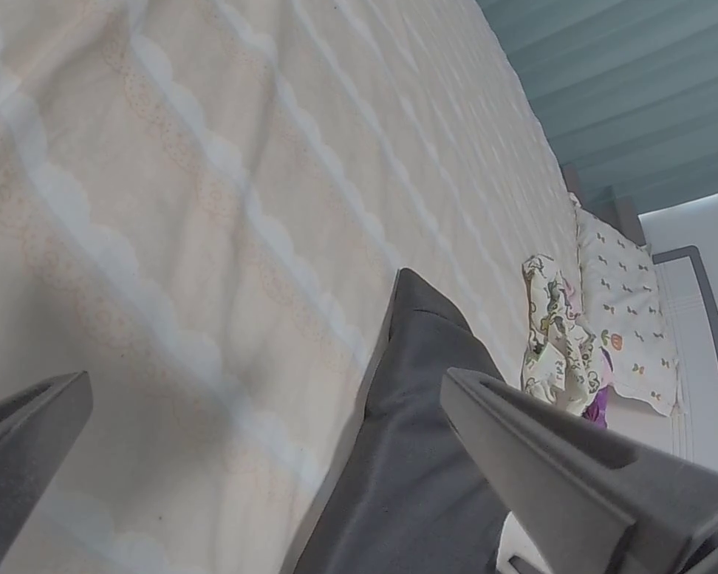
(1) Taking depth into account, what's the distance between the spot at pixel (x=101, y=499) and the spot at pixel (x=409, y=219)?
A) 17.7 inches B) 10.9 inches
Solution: B) 10.9 inches
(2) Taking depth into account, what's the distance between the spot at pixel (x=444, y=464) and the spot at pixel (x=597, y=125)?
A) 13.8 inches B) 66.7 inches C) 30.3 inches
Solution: B) 66.7 inches
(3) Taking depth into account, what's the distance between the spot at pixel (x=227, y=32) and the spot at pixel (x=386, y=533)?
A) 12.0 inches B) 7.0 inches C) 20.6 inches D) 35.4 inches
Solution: A) 12.0 inches
